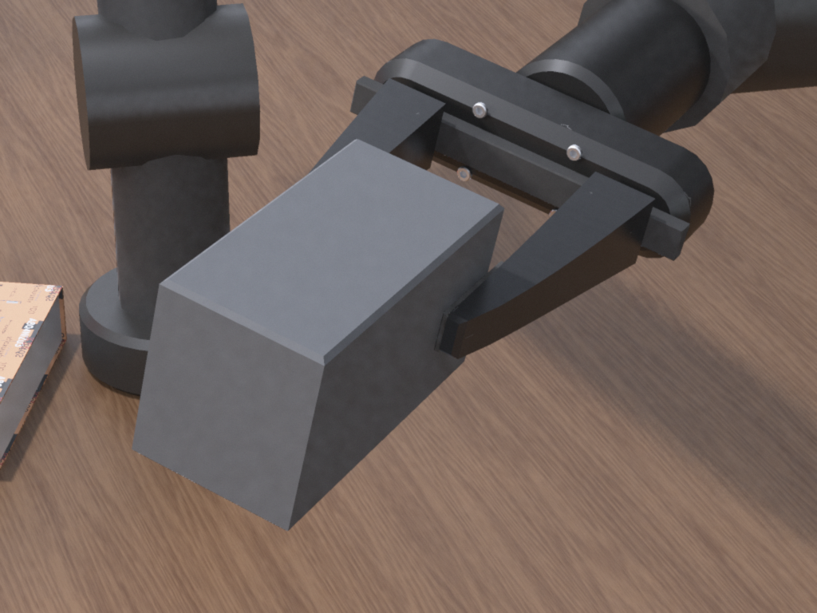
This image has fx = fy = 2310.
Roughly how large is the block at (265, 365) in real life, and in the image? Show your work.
Real span: about 11.7 cm
Endpoints: (163, 465), (455, 184)
Apparent span = sqrt((455 - 163)^2 + (465 - 184)^2) = 405 px
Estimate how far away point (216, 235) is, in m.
1.182
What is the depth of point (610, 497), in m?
1.118
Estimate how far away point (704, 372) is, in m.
1.221
